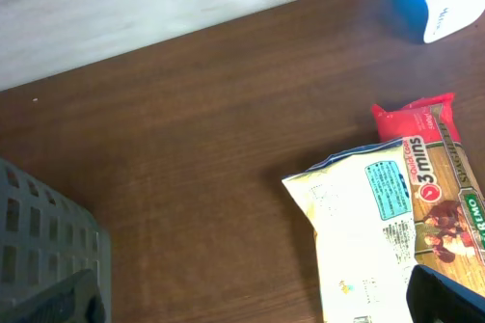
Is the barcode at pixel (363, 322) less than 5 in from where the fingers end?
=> No
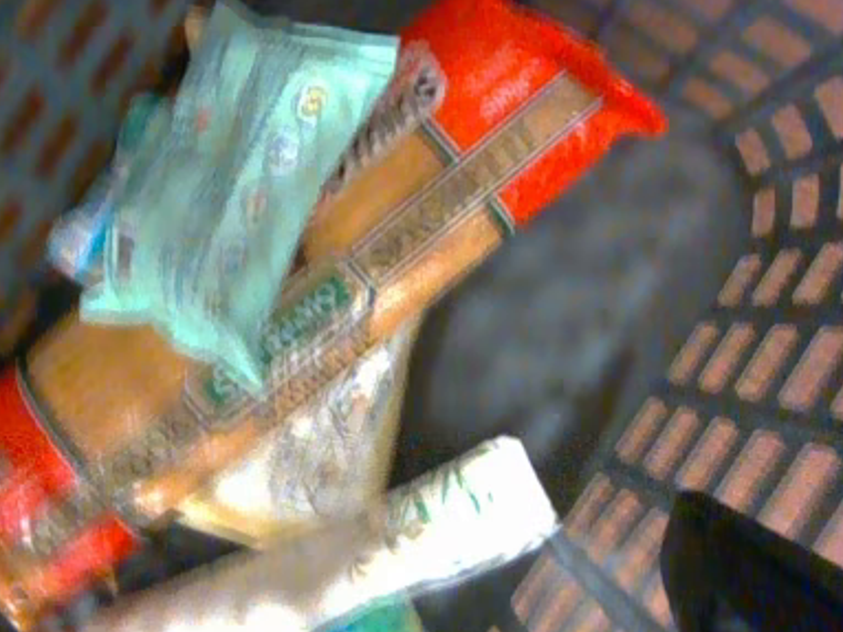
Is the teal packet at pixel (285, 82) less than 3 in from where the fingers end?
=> No
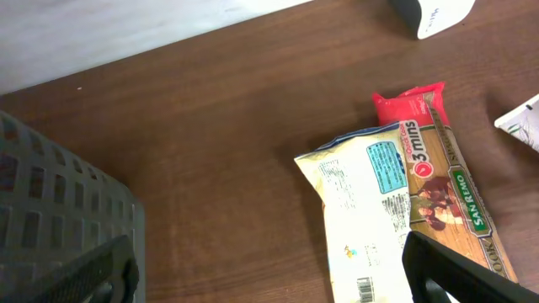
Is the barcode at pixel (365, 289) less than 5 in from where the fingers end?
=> No
